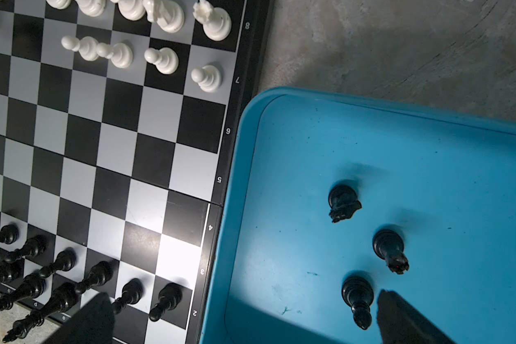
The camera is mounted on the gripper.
For the white pawn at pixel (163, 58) and the blue tray at pixel (501, 200), the object farther from the fingertips of the gripper is the blue tray.
Left/right direction to push the board at pixel (89, 148) to the blue tray at pixel (501, 200): right.
Looking at the image, the board at pixel (89, 148) is positioned relative to the white pawn in this vertical direction: down.
